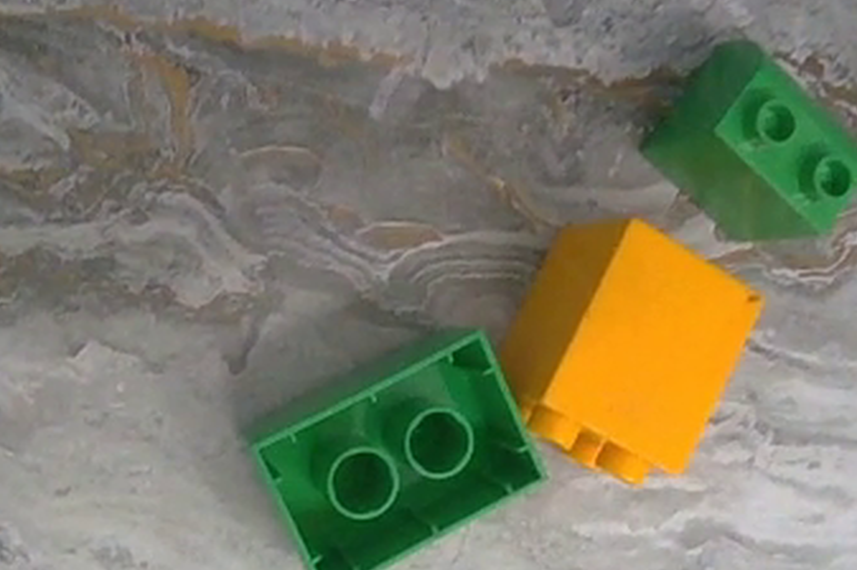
**Question:** To place the green studded plastic brick seen at <408, 449> at the orange brick seen at <629, 334>, would a person move it down or up in the picture?
Options: down | up
**Answer:** up

**Question:** right or left: where does the green studded plastic brick seen at <408, 449> have to go to get to the orange brick seen at <629, 334>?
Options: left | right
**Answer:** right

**Question:** Is the orange brick seen at <629, 334> broader than 2 centimeters?
Options: No | Yes
**Answer:** Yes

